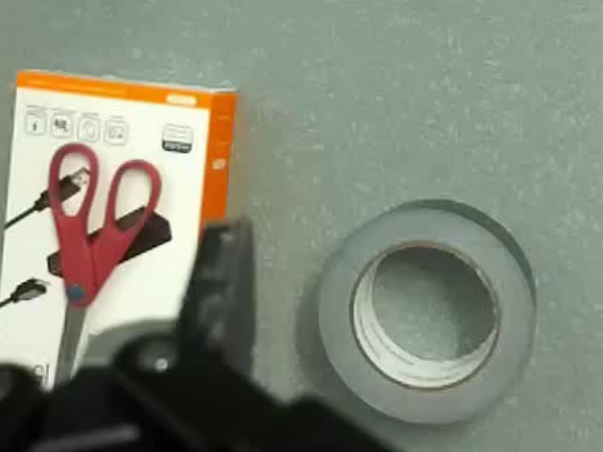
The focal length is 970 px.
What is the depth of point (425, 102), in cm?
56.8
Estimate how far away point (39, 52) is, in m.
0.63
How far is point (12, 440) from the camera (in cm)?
10.0
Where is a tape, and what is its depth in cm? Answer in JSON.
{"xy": [415, 387], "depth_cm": 55.2}
